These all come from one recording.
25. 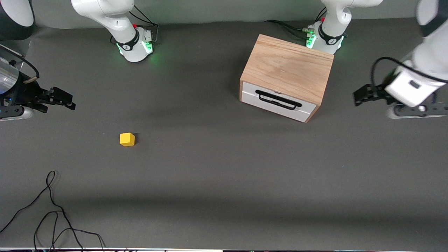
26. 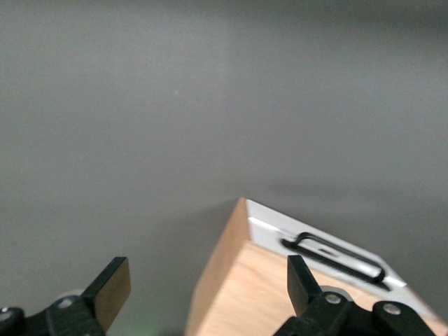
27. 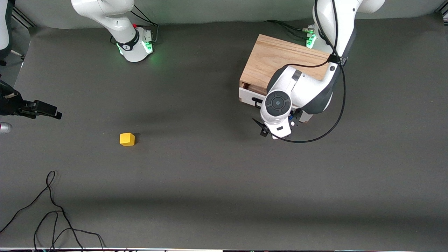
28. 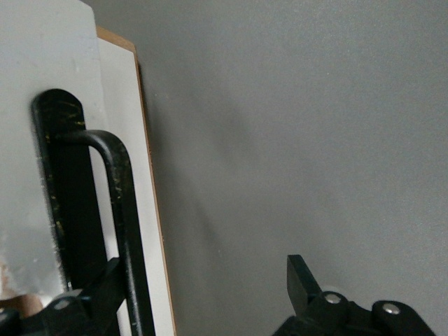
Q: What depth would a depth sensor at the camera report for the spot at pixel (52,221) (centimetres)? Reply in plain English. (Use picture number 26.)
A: The depth is 61.1 cm.
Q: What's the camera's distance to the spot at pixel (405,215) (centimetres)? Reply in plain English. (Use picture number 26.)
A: That's 58.9 cm.
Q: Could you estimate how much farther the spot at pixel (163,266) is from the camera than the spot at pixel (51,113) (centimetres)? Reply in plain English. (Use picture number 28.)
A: The spot at pixel (163,266) is 17.1 cm farther back.
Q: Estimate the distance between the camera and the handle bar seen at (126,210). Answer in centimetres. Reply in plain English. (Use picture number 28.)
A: Maybe 13.0 cm.
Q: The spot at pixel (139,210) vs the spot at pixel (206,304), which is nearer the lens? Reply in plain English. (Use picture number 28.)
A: I'd say the spot at pixel (139,210).
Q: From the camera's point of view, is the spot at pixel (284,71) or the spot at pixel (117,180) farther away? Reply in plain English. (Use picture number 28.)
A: I think the spot at pixel (284,71).
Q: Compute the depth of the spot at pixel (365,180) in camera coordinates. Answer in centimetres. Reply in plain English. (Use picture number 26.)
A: 57.4 cm, roughly.
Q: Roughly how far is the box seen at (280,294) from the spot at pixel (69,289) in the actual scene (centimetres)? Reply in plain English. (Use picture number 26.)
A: The distance is about 53.4 cm.
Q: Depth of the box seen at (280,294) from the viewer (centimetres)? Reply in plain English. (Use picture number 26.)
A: The box seen at (280,294) sits about 40.0 cm away.
